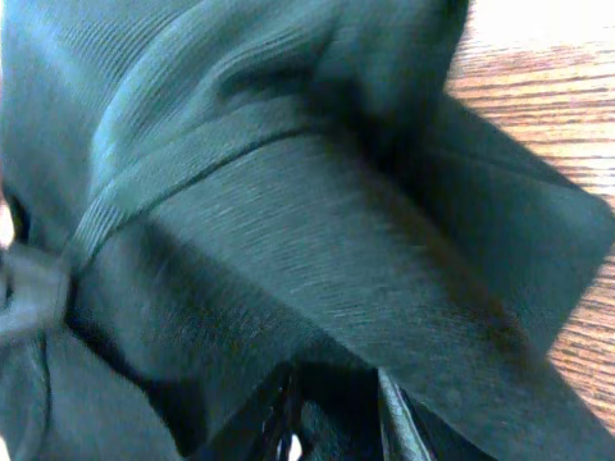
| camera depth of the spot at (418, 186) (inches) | 4.0 |
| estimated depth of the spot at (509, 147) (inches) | 3.6 |
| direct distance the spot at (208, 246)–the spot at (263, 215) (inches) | 0.7 |
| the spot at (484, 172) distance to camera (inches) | 3.7 |
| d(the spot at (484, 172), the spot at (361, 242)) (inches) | 1.3 |
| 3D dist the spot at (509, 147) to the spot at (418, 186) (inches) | 0.9 |
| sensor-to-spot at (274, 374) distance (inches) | 3.3 |
